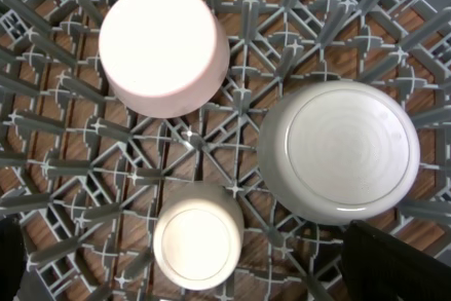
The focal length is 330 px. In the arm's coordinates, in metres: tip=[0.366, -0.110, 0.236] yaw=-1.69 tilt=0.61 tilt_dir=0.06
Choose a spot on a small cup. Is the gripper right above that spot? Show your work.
Small cup: pixel (197, 241)
Spot straight below the gripper: (206, 200)
Error right in the picture ≈ -0.005 m
Error up in the picture ≈ -0.026 m
Picture right, in the arm's axes = (cos(yaw), sin(yaw)) = (cos(-1.69), sin(-1.69)) = (-0.119, -0.993)
Picture up, in the arm's axes = (-sin(yaw), cos(yaw)) = (0.993, -0.119)
Move = error right × picture right + error up × picture up = -0.005 × (-0.119, -0.993) + (-0.026) × (0.993, -0.119) = (-0.025, 0.008) m
Goal = tip + move = (0.366, -0.110) + (-0.025, 0.008) = (0.341, -0.102) m
Distance to move = √((-0.025)² + 0.008²) = 0.026 m
Lined up (within 0.02 m)? 0.026 ≥ 0.02, so no
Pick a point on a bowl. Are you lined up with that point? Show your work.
Bowl: pixel (162, 46)
Spot straight below the gripper: (206, 200)
Error right in the picture ≈ -0.035 m
Error up in the picture ≈ 0.118 m
Picture right, in the arm's axes = (cos(yaw), sin(yaw)) = (cos(-1.69), sin(-1.69)) = (-0.119, -0.993)
Picture up, in the arm's axes = (-sin(yaw), cos(yaw)) = (0.993, -0.119)
Move = error right × picture right + error up × picture up = -0.035 × (-0.119, -0.993) + 0.118 × (0.993, -0.119) = (0.121, 0.021) m
Goal = tip + move = (0.366, -0.110) + (0.121, 0.021) = (0.487, -0.089) m
Distance to move = √(0.121² + 0.021²) = 0.123 m
Lined up (within 0.02 m)? 0.123 ≥ 0.02, so no
